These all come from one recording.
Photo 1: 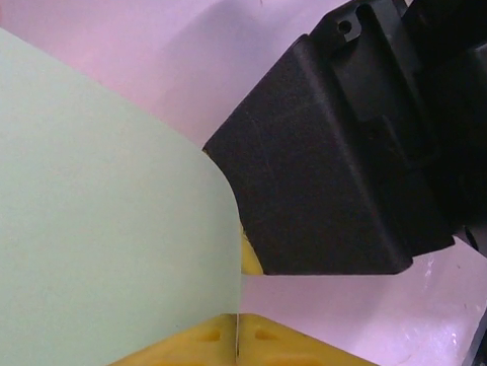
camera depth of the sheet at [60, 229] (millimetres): 120
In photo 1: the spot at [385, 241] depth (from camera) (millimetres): 90
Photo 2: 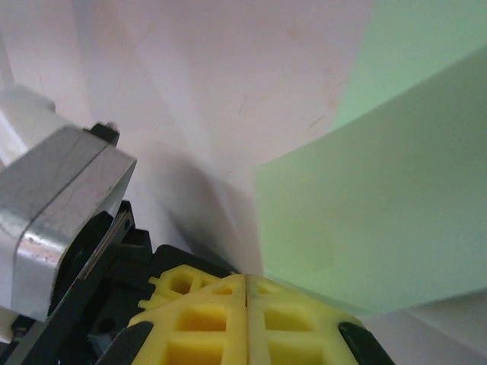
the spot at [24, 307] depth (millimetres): 80
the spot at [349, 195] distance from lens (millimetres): 95
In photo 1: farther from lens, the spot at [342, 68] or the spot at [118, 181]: spot at [118, 181]
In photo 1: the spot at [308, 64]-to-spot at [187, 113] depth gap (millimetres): 63
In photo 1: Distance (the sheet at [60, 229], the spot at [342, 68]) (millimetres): 93
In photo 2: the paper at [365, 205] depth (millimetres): 91
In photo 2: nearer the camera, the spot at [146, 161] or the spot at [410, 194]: spot at [410, 194]
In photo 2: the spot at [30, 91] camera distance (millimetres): 102
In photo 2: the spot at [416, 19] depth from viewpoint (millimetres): 70
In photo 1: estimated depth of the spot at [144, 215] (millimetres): 134
